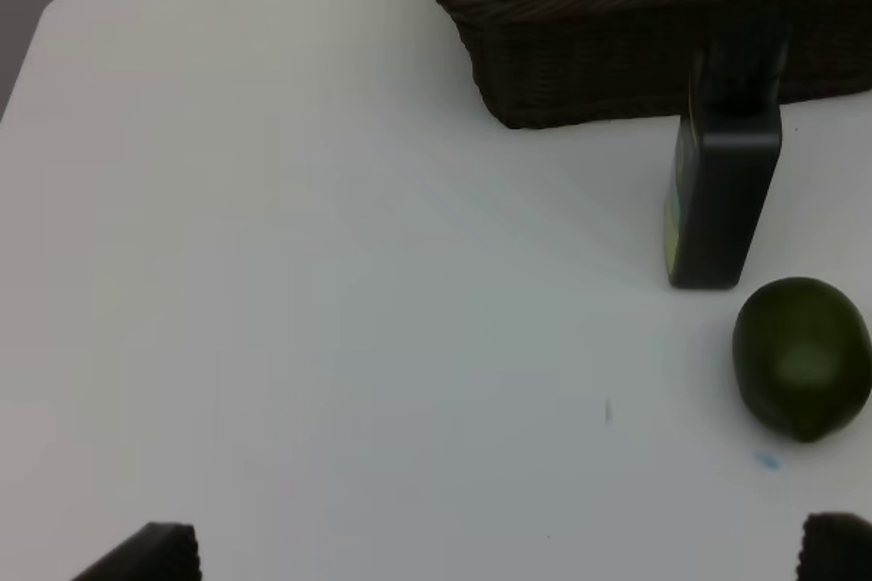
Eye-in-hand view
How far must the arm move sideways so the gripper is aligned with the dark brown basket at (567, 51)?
right 4.8 centimetres
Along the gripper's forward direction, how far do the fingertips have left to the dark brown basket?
about 37.9 centimetres
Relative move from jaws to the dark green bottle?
right 10.4 centimetres, then up 0.2 centimetres, then forward 26.6 centimetres
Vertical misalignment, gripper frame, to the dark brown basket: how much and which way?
up 3.0 centimetres
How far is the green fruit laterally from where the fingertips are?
right 13.6 centimetres
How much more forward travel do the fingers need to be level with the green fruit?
about 23.6 centimetres
